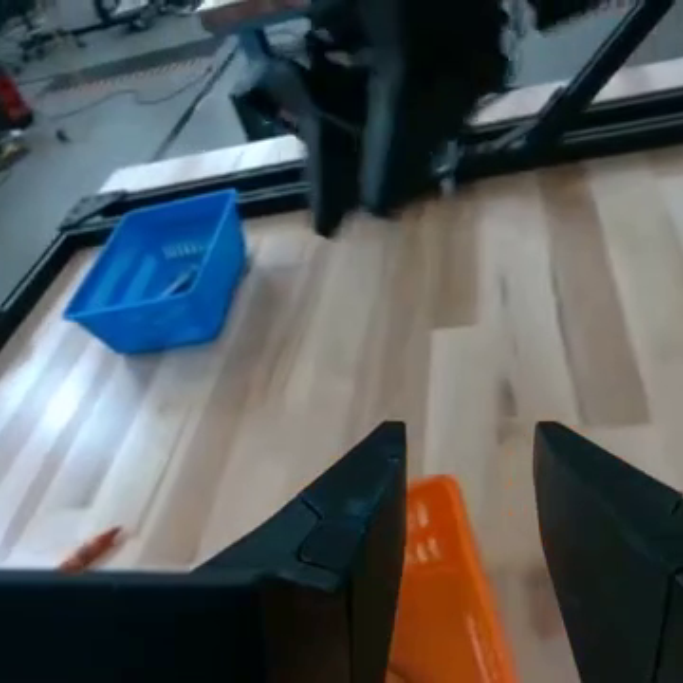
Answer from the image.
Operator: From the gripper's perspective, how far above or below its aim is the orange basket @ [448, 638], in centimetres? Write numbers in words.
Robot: Down: seventeen centimetres
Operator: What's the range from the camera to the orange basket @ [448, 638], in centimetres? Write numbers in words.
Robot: Twenty-nine centimetres
